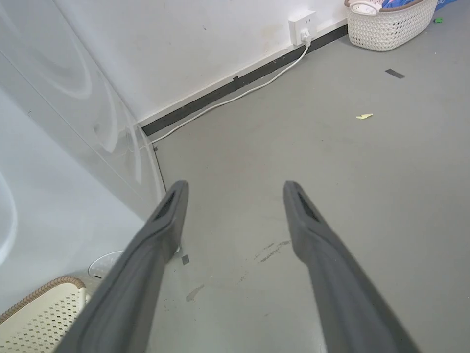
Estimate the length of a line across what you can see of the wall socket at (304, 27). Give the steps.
Real size ~ 10.0 cm
Opposite edges: (289, 29), (316, 26)
Size in pixels = sqrt((316 - 289)**2 + (29 - 26)**2) = 27 px
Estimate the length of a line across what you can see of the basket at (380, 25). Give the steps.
Real size ~ 26.4 cm
Opposite edges: (347, 25), (427, 25)
Size in pixels = 427 - 347 = 80 px
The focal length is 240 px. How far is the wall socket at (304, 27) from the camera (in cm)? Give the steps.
Distance from the camera = focal length * real size / size in pixels = 240 * 10.0 / 27 = 88.9 cm
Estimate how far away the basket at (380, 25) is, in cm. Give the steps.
Distance from the camera = focal length * real size / size in pixels = 240 * 26.4 / 80 = 79.2 cm
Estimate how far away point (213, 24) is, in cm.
76.6
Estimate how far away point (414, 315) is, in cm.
37.5
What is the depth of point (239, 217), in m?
0.589
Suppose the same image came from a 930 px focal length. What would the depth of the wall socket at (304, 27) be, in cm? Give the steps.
Distance from the camera = focal length * real size / size in pixels = 930 * 10.0 / 27 = 344.4 cm
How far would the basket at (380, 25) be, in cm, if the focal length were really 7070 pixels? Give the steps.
Distance from the camera = focal length * real size / size in pixels = 7070 * 26.4 / 80 = 2333.1 cm
